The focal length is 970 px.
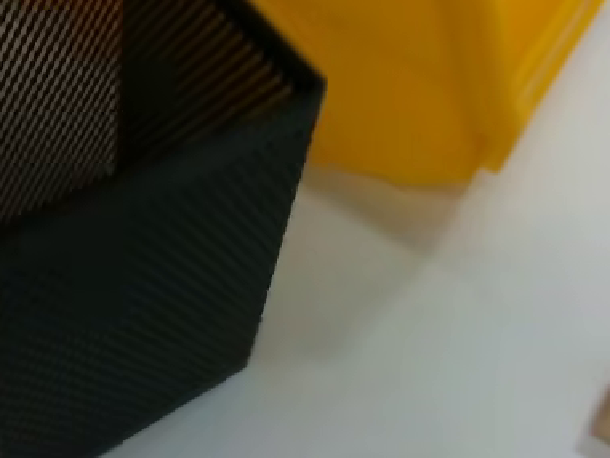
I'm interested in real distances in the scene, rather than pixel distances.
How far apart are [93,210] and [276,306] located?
127 mm

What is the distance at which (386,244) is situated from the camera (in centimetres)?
29.4

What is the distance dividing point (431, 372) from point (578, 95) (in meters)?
0.13

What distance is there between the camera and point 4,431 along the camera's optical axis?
0.637 feet

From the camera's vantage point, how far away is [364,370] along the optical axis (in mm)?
268

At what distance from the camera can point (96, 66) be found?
23.8cm

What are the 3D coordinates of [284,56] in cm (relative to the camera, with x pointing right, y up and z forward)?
(-0.4, 3.2, 17.9)

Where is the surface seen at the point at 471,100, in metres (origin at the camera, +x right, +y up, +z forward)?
(0.041, 0.032, 0.249)

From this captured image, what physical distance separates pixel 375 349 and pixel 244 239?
8.7 cm

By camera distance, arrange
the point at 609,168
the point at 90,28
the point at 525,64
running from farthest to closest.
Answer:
the point at 609,168
the point at 525,64
the point at 90,28

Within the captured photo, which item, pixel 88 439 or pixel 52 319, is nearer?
pixel 52 319

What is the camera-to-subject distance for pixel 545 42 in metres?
0.27

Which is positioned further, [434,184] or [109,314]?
[434,184]

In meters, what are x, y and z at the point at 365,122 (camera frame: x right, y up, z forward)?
(0.017, 0.030, 0.280)

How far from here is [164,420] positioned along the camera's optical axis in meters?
0.25

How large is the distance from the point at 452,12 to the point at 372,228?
83 mm

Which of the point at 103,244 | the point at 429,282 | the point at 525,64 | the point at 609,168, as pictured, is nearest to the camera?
the point at 103,244

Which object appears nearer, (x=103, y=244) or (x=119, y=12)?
(x=103, y=244)

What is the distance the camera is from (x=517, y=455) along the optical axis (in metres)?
0.26

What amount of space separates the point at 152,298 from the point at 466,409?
11.0cm

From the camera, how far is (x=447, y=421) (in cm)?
26.5

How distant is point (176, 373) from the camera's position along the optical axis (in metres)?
0.23

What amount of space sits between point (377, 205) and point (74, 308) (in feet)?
0.47
